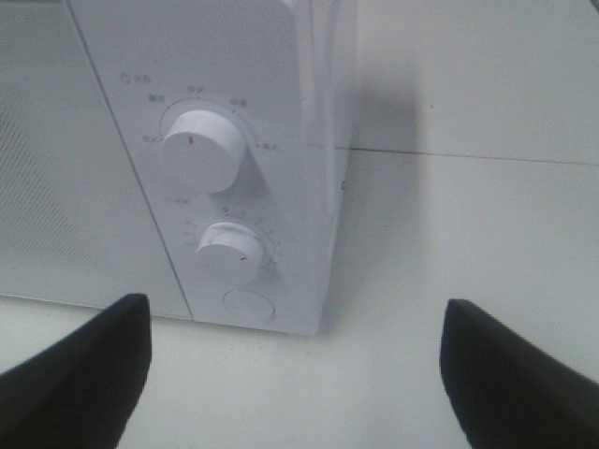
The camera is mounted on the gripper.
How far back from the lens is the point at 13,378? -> 75 mm
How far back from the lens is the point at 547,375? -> 83 mm
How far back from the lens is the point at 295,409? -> 307 mm
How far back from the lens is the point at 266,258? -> 277 mm
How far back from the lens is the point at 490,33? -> 711 mm
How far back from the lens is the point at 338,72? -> 314 mm
